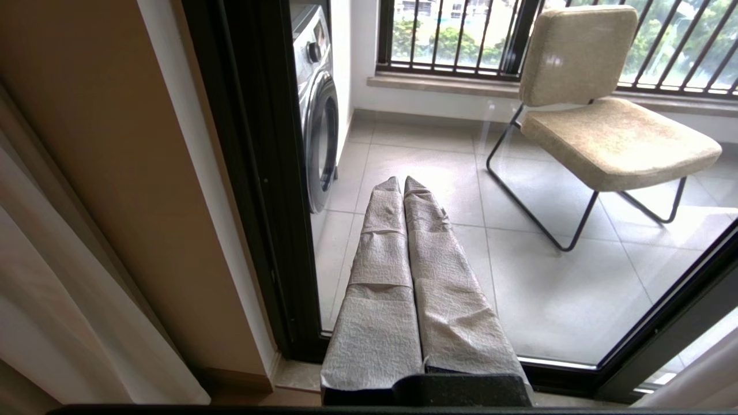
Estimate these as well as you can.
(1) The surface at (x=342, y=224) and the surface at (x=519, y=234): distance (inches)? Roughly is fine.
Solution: 31
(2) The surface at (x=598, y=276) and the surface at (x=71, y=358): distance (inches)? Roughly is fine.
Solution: 67
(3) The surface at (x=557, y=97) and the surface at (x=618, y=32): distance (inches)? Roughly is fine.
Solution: 14
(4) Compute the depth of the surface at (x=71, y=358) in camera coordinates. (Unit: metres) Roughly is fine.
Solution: 0.70
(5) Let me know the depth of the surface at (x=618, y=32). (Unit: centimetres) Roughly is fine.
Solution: 160
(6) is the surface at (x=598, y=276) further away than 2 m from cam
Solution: nope
